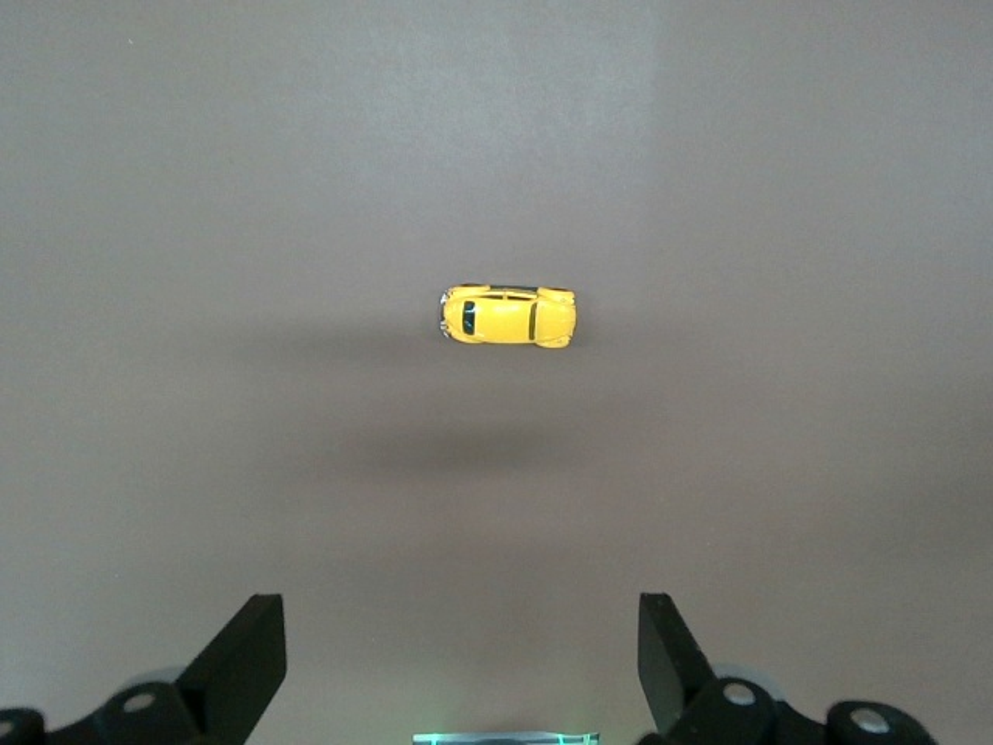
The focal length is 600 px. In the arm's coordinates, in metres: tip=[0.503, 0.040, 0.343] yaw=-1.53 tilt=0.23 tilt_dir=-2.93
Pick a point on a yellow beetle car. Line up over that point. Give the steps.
Yellow beetle car: at (481, 314)
Going straight down, the gripper lands at: (469, 330)
Error right in the picture ~ 0.010 m
Error up in the picture ~ 0.014 m
Picture right, in the arm's axes = (cos(yaw), sin(yaw)) = (cos(-1.53), sin(-1.53)) = (0.041, -0.999)
Picture up, in the arm's axes = (-sin(yaw), cos(yaw)) = (0.999, 0.041)
Move = error right * picture right + error up * picture up = 0.010 * (0.041, -0.999) + 0.014 * (0.999, 0.041) = (0.014, -0.009) m
Goal = tip + move = (0.503, 0.040) + (0.014, -0.009) = (0.517, 0.031) m
Distance to move = sqrt(0.014**2 + (-0.009)**2) = 0.017 m
Lined up before moving (within 0.02 m)? 0.017 < 0.02, so yes
